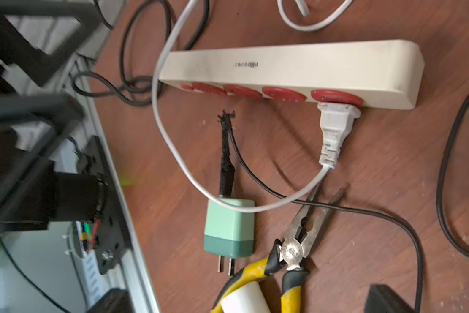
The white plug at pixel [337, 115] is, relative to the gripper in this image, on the right.
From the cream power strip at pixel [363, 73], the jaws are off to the left as seen in the photo.
